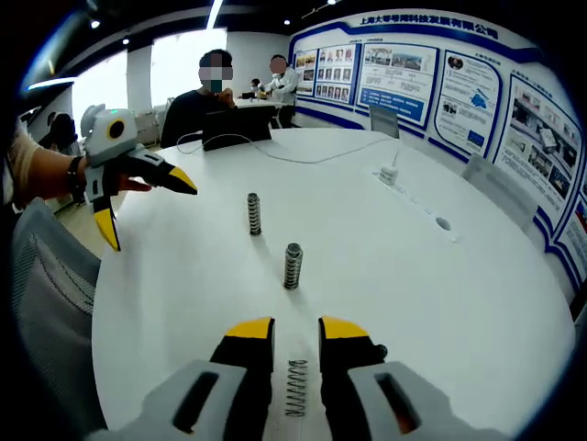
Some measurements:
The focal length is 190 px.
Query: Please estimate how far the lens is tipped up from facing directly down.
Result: 51 deg
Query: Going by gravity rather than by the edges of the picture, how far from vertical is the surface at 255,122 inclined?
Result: 21 deg
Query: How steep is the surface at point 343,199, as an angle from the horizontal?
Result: 0 deg
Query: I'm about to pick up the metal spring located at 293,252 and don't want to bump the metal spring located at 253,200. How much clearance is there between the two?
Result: 8.1 cm
